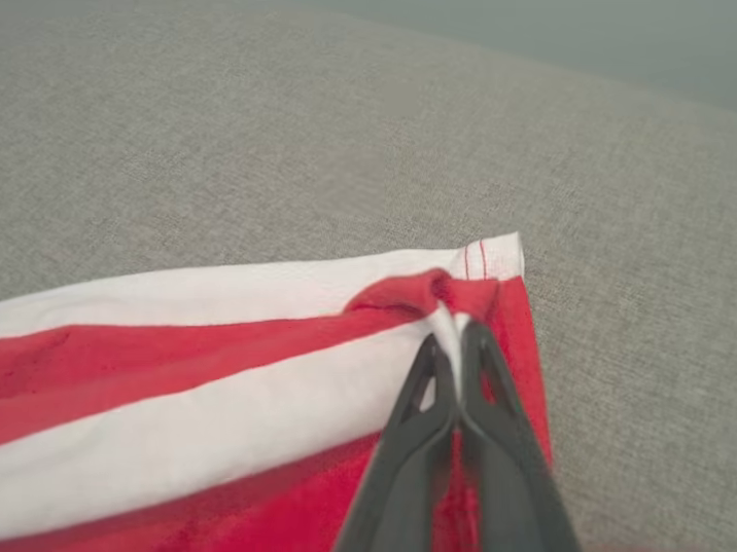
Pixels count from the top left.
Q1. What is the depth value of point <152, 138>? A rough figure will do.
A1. The range from the camera to point <152, 138> is 26 centimetres.

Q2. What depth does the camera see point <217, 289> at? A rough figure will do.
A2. The camera is separated from point <217, 289> by 18 centimetres.

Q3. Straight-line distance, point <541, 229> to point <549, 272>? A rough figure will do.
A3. Straight-line distance, point <541, 229> to point <549, 272>: 2 centimetres.

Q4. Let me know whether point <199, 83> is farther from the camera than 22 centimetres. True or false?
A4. True

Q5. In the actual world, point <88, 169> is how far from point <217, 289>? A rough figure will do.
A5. Straight-line distance, point <88, 169> to point <217, 289>: 12 centimetres.

